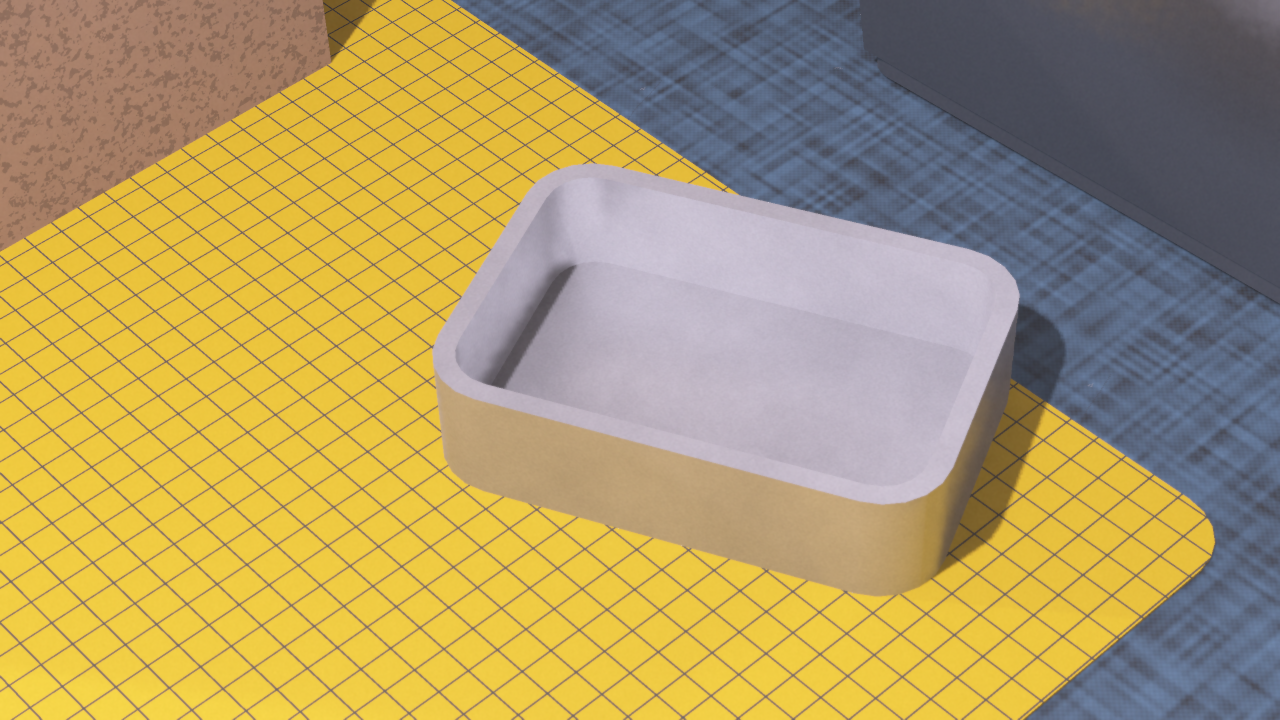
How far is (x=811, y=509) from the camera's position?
62.3cm

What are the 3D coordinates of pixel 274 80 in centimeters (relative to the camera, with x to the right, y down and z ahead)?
(-11.0, -8.4, 77.9)

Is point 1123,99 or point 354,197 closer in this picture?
point 1123,99

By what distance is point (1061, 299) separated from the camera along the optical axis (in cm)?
71.1

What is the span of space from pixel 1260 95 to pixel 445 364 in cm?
21.7

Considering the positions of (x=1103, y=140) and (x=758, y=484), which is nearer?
(x=758, y=484)

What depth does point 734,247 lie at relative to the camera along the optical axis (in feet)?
2.292

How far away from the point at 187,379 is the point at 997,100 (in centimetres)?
24.3

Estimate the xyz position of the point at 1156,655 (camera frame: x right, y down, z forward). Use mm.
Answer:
(125, 71, 623)

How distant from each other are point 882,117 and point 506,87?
0.114 meters

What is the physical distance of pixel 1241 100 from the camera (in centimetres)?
66.1

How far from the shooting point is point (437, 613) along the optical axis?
637 millimetres

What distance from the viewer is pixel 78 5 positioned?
709mm

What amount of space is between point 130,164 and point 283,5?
65 mm

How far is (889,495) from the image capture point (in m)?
0.615

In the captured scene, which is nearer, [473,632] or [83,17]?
[473,632]

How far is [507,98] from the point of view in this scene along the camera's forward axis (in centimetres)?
77.8
